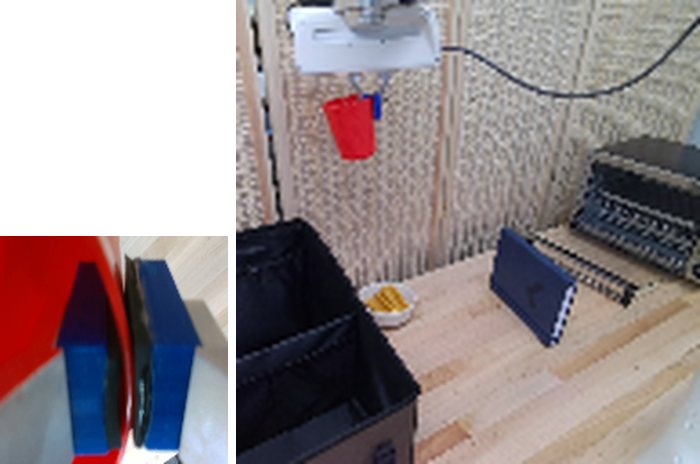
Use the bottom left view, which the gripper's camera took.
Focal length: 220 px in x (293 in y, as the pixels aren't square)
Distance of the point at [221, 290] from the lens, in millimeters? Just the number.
509
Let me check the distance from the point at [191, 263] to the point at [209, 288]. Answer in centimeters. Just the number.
6.9
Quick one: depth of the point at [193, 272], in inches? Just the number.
19.0
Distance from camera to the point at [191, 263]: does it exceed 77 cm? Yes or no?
no
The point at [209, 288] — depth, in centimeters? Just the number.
50.3
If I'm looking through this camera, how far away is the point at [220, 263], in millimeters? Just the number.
478
